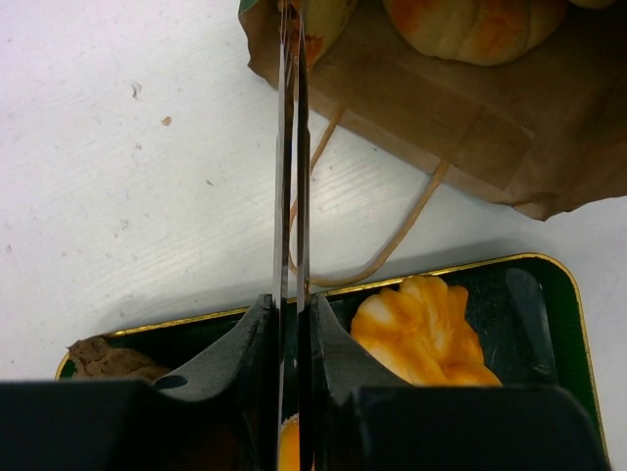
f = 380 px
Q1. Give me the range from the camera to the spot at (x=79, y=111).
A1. That's 23.7 centimeters.

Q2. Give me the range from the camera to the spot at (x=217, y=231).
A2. That's 24.2 centimeters.

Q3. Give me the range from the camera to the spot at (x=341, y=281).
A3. That's 24.5 centimeters.

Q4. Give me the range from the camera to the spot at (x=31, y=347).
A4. That's 23.9 centimeters.

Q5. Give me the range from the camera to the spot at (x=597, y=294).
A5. That's 25.1 centimeters.

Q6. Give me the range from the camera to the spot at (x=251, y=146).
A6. That's 24.1 centimeters.

